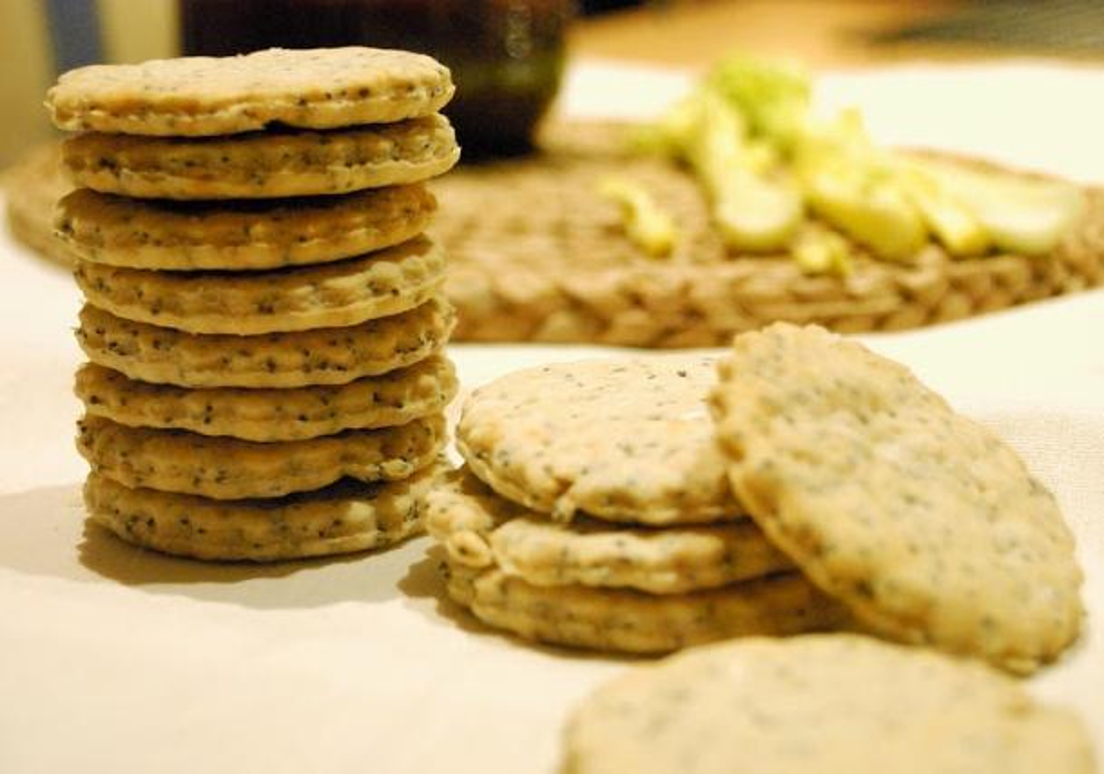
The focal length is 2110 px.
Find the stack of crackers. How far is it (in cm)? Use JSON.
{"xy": [753, 508], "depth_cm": 29.7}
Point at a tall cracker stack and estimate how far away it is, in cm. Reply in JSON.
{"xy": [258, 298], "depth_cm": 32.7}
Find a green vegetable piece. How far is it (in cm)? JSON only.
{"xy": [1012, 205], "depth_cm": 49.6}
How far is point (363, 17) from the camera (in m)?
0.52
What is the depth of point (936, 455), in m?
0.32
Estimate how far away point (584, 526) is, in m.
0.31
